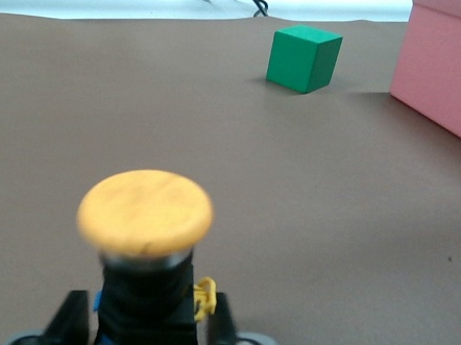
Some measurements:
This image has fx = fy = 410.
1. Which way, left or right, is the wrong direction to pan the camera to centre the green cube seen at [305, 51]?
left
2. Is the green cube seen at [305, 51] most distant from the right or left edge of the photo?
left
